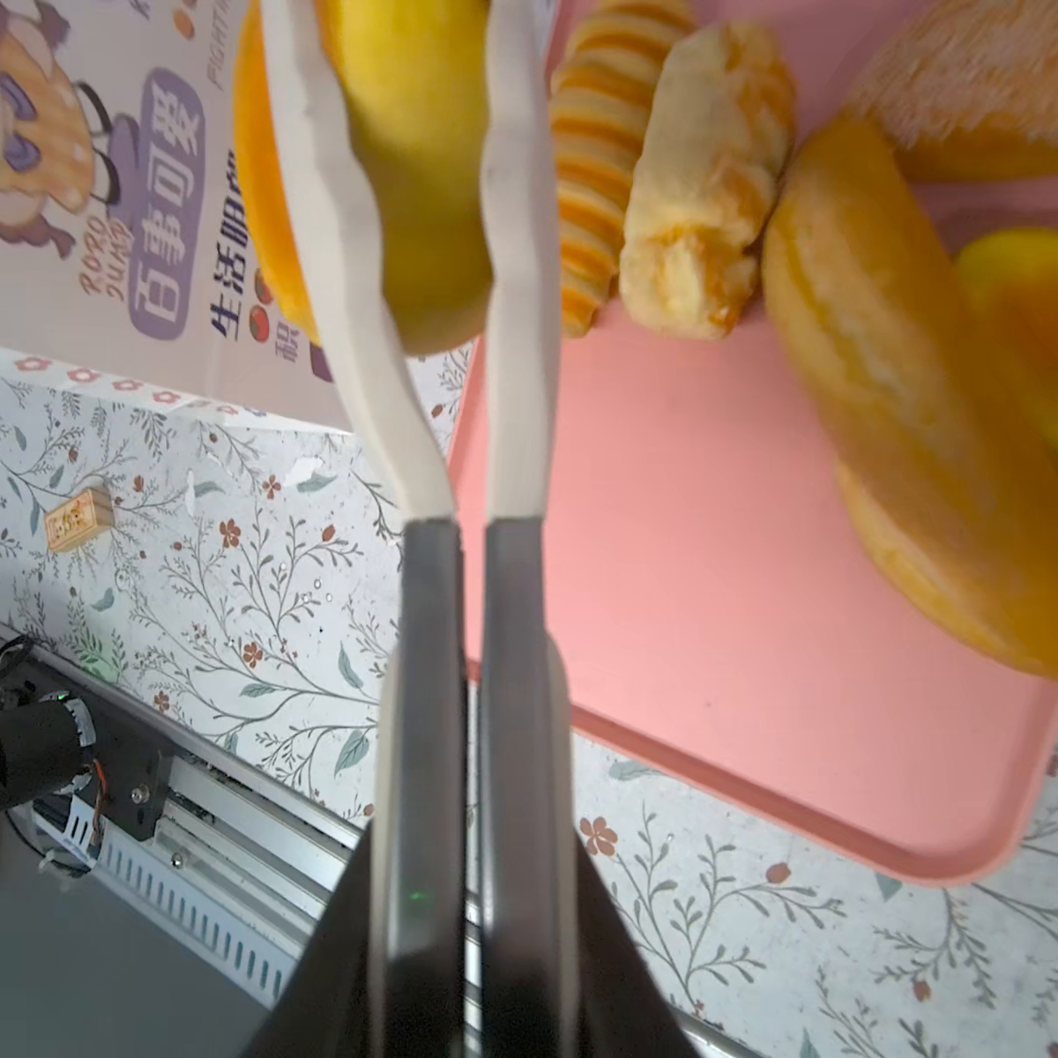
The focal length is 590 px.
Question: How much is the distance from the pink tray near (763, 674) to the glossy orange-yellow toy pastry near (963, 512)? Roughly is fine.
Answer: 105 mm

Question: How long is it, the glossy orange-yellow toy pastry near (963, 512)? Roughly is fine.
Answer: 188 mm

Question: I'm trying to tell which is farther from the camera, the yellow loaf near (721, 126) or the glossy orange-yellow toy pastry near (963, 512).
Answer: The yellow loaf

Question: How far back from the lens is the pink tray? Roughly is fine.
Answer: 263 mm

